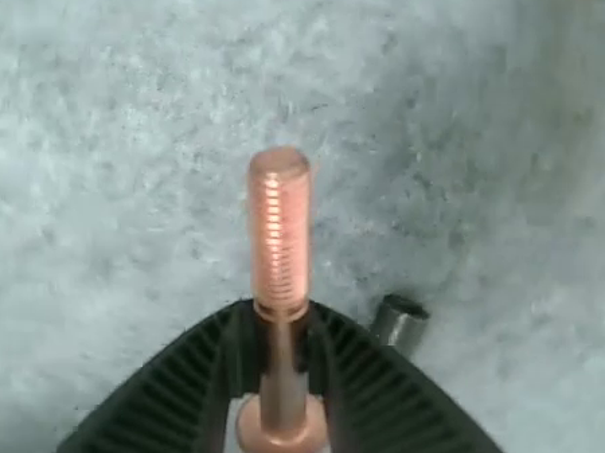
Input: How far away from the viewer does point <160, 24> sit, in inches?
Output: 6.1
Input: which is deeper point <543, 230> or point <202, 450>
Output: point <543, 230>
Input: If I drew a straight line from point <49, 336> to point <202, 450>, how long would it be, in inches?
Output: 5.1
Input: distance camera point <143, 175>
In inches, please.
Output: 6.9
